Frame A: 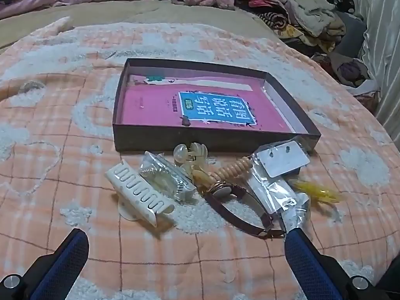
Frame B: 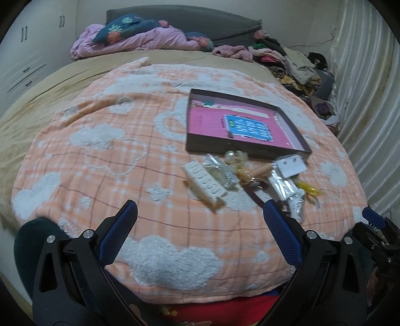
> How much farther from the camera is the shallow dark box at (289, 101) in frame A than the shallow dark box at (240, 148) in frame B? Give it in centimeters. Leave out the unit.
12.6
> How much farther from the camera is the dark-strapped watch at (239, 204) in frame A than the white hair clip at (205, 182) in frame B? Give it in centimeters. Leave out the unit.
5.5
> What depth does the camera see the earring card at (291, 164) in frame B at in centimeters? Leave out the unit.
26.8
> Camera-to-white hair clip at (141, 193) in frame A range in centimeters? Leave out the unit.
22.7
